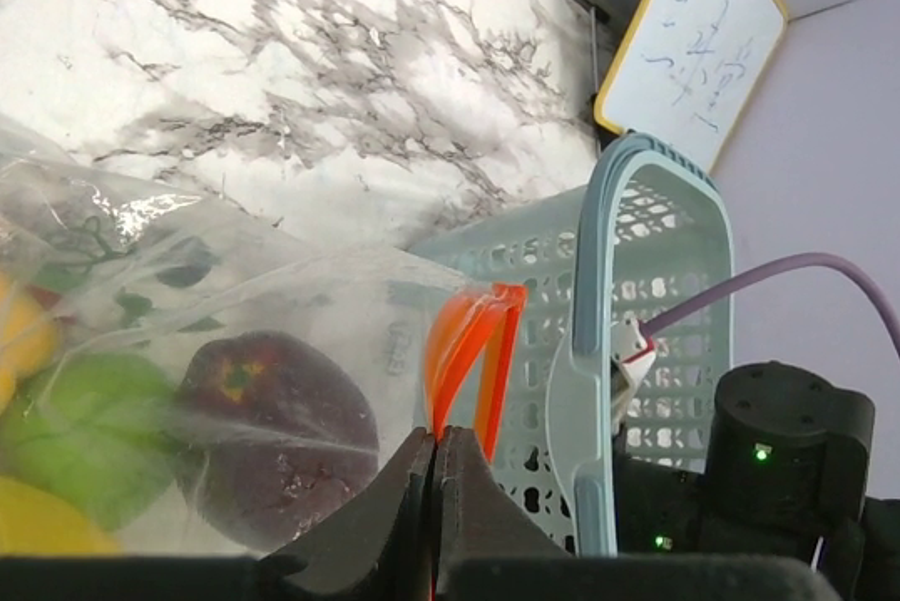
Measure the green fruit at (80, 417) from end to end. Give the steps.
Real span ≈ 6.0 cm
Opposite edges: (26, 384), (173, 473)
Apparent span = √((173 - 26)² + (473 - 384)²) = 172 px
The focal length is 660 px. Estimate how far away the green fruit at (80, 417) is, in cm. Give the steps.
Distance = focal length · real span / apparent span = 660 · 6.0 / 172 = 23.0 cm
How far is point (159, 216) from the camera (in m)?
0.31
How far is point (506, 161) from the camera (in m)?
0.55
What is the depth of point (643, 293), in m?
0.49
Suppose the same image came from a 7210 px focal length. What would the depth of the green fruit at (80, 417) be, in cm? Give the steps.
Distance = focal length · real span / apparent span = 7210 · 6.0 / 172 = 251.5 cm
